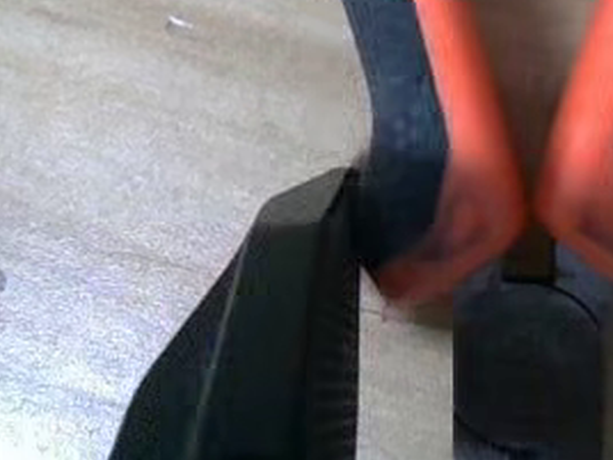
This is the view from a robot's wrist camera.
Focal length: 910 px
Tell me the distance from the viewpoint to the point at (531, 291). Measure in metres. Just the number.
0.095
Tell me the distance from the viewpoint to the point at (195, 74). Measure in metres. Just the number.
0.112
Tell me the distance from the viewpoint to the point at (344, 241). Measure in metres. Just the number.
0.093
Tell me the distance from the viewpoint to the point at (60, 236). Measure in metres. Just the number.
0.115
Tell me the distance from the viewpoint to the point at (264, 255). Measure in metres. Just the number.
0.083
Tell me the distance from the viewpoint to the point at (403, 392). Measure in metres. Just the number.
0.109
